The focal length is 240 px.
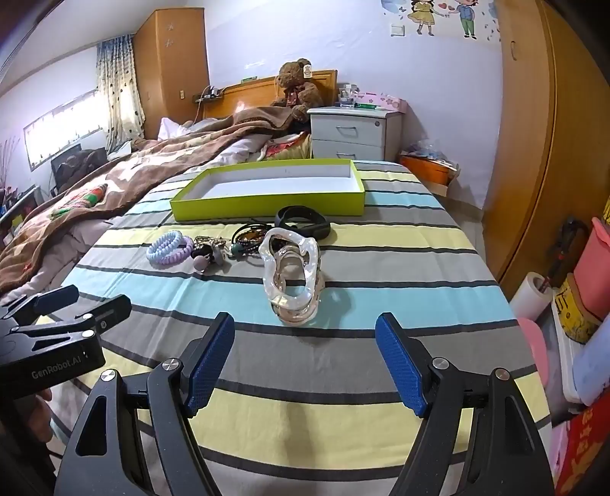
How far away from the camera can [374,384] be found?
13.3 cm

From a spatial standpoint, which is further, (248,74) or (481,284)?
(248,74)

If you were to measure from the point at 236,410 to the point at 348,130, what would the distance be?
1.14m

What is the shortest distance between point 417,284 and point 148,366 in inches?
9.58

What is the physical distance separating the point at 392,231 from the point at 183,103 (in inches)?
94.43

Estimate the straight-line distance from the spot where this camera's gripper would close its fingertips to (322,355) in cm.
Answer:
4.2

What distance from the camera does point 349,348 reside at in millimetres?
156

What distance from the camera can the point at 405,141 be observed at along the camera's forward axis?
1237mm

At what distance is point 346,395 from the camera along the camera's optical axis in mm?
129

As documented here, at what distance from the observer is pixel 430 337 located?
15.5cm

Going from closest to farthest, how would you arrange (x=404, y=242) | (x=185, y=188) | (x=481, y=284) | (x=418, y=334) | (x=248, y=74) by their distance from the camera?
(x=418, y=334), (x=481, y=284), (x=404, y=242), (x=185, y=188), (x=248, y=74)

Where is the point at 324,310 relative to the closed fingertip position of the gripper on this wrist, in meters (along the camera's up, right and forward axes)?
(-0.007, 0.016, 0.056)

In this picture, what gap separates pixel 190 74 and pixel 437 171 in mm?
2327

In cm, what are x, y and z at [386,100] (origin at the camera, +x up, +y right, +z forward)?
(86.2, 45.8, 103.9)

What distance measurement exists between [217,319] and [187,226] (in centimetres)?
24.8

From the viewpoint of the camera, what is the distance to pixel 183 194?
1.108 ft

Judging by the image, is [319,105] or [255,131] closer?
[255,131]

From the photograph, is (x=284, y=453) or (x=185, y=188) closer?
(x=284, y=453)

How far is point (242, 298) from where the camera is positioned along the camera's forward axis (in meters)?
0.20

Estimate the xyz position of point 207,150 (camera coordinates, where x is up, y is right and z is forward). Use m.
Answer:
(0.491, -0.446, 0.950)

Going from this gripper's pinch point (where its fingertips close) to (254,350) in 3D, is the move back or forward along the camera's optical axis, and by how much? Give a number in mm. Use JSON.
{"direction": "forward", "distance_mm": 30}

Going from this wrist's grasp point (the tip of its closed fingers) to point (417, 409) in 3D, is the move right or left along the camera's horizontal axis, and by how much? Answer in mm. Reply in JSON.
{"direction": "right", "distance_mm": 37}

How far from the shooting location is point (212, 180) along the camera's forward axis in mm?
422

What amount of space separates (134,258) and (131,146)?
2523 mm

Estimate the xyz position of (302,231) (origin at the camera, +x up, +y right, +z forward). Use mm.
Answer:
(25, -1, 236)

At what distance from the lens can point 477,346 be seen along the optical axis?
138 mm

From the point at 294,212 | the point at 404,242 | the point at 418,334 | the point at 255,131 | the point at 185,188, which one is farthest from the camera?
the point at 255,131
